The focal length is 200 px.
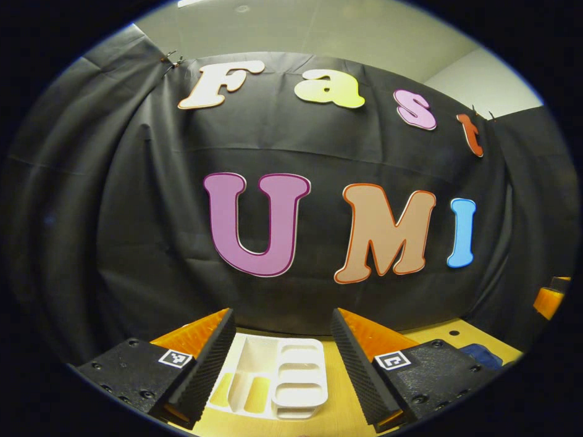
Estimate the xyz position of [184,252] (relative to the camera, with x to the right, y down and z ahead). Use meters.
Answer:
(-0.332, 0.119, 0.539)

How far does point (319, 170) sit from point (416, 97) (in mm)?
526

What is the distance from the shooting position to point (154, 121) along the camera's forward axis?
1.509 ft

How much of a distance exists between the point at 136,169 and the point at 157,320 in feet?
1.805

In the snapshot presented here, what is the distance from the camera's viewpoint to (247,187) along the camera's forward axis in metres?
0.535

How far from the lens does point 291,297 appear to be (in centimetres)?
55.3

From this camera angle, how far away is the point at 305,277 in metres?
0.540

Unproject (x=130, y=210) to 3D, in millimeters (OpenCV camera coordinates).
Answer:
(-475, -30, 441)

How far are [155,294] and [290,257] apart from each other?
0.449 metres

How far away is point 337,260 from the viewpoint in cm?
52.9

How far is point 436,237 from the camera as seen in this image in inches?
19.60

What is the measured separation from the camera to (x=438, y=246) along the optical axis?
50.1cm

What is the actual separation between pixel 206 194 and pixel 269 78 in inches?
18.67

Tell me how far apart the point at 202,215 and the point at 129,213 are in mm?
240

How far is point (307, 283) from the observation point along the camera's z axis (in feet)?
1.778

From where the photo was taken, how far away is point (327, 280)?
536 millimetres

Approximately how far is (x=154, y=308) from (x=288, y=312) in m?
0.440

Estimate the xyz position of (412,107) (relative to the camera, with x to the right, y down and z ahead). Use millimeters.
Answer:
(426, -446, 491)
